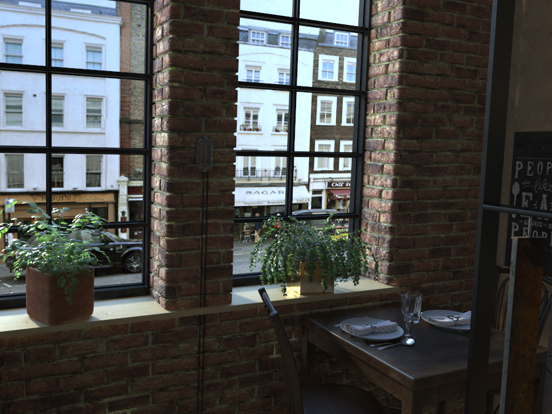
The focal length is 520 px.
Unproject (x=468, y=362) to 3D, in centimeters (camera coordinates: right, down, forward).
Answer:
(41, 33, 116)

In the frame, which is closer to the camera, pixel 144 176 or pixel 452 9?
pixel 144 176

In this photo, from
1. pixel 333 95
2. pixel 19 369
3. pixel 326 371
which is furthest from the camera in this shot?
pixel 333 95

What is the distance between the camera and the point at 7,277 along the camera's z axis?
215 centimetres

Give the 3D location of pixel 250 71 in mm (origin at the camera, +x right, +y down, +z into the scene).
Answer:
(-131, -677, 2599)

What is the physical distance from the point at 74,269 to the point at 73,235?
360mm

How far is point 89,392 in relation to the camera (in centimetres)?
210

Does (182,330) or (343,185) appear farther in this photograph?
(343,185)

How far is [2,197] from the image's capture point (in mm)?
2103

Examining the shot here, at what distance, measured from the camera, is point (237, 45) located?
2.24 metres

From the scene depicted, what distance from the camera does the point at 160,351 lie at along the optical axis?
7.32ft

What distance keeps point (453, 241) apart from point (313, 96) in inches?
44.2

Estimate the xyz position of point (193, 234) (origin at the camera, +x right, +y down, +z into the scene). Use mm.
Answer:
(-355, 121, 2244)

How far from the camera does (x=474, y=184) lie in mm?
3042

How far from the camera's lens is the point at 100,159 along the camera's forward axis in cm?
229

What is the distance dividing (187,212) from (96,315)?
0.57 meters

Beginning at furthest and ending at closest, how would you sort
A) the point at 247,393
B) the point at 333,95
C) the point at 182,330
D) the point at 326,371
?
the point at 333,95
the point at 326,371
the point at 247,393
the point at 182,330

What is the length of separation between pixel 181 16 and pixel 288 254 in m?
1.28

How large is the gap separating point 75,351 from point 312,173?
149 centimetres

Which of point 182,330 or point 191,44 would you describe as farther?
point 182,330

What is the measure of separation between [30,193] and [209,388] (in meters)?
1.18

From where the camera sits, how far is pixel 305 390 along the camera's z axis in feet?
7.82

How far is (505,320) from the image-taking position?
3171mm
